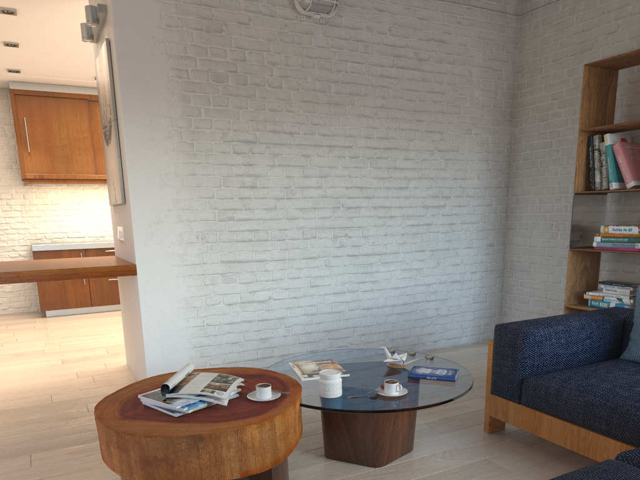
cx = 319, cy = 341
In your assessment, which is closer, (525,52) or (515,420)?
(515,420)

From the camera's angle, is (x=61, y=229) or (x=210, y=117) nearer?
(x=210, y=117)

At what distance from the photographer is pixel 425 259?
4.68 meters

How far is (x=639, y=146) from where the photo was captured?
12.4 ft

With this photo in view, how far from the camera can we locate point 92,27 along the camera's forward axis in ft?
12.1

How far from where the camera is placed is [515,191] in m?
4.92

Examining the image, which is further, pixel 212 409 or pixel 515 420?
pixel 515 420

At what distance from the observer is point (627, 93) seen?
3916 millimetres

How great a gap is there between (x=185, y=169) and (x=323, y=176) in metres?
1.04

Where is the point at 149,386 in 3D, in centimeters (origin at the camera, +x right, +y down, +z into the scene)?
(-80, 21, 255)

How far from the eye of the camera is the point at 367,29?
4.03 meters

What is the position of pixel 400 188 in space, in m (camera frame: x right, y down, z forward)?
(0.65, -1.24, 4.43)

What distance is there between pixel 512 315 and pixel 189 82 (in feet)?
11.2

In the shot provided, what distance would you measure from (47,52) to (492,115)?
14.1 feet

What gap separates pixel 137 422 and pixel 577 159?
3484 mm

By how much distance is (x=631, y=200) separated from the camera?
398 cm

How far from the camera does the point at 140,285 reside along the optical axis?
363cm

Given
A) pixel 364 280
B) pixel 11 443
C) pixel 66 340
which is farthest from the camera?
pixel 66 340

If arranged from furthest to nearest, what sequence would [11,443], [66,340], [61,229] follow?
1. [61,229]
2. [66,340]
3. [11,443]

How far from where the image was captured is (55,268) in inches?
135

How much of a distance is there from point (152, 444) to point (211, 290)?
2034 mm

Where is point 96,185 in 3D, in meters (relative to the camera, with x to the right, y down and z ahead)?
(-3.04, -2.12, 7.42)

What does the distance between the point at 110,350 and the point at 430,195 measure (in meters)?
3.24
